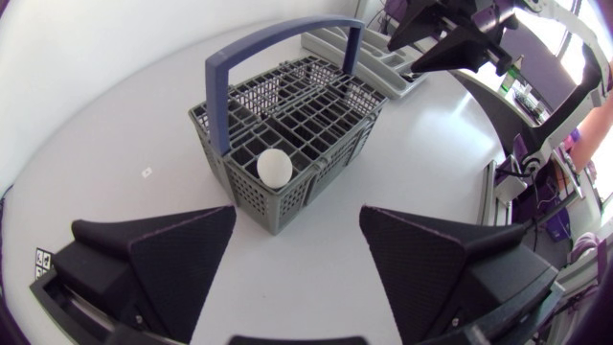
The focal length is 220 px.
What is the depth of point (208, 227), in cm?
7.6
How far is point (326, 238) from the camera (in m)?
0.273
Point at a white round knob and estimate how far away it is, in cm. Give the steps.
Position in the image: (275, 168)
Edge pixels: (257, 169), (292, 169)
Apparent size = 292 - 257 = 35 px
Real size: about 2.8 cm
Distance from the camera = focal length * real size / apparent size = 220 * 2.8 / 35 = 17.6 cm
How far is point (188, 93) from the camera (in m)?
0.424
